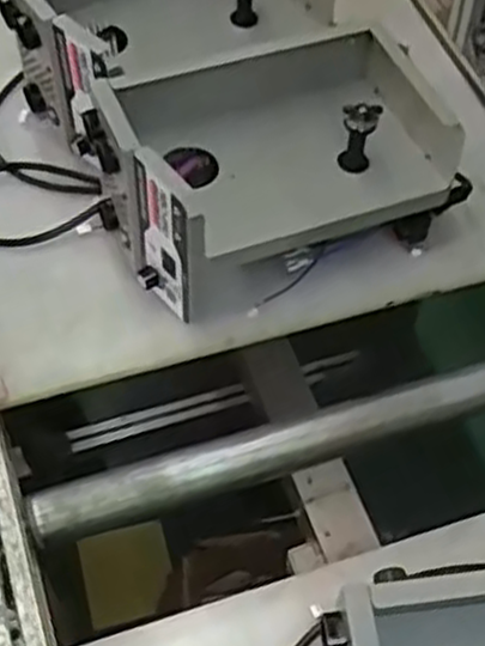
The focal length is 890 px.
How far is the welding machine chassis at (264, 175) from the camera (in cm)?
81.6
